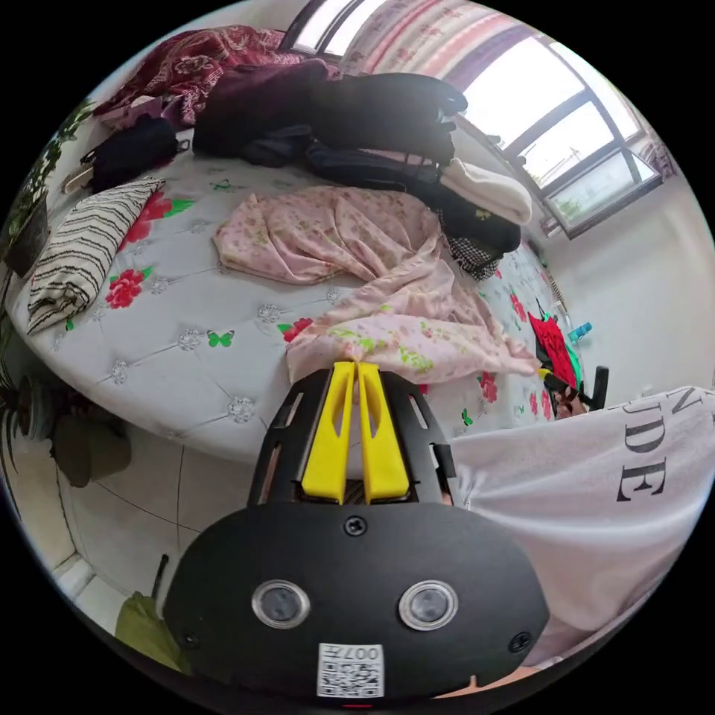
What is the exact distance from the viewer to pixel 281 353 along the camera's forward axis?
300 mm

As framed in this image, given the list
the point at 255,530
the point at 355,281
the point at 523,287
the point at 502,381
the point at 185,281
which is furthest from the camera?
the point at 523,287

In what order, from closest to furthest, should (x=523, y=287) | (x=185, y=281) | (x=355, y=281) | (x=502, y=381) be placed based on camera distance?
(x=185, y=281) < (x=355, y=281) < (x=502, y=381) < (x=523, y=287)

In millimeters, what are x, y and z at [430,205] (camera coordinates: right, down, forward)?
(227, -511, 539)

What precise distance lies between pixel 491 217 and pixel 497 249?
0.370ft

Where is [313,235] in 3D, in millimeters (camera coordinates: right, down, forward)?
(-90, -250, 359)

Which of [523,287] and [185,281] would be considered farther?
[523,287]

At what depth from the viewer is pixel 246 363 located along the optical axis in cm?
27.2

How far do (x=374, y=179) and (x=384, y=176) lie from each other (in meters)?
0.03

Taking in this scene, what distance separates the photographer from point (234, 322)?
280 mm

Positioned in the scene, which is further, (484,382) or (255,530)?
(484,382)

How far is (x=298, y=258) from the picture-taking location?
332 millimetres

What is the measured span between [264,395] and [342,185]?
0.62m

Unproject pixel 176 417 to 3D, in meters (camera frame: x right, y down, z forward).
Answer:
(-0.246, 0.072, 0.212)

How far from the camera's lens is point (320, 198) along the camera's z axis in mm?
399

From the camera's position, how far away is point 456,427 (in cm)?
41.0

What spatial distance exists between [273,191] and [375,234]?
276mm

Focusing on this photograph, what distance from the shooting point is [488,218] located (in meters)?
0.49

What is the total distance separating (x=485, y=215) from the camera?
19.18 inches

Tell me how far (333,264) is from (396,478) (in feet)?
1.26

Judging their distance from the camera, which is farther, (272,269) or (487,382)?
(487,382)

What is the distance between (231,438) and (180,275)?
10.91 inches

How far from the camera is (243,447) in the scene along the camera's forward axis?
0.24 metres
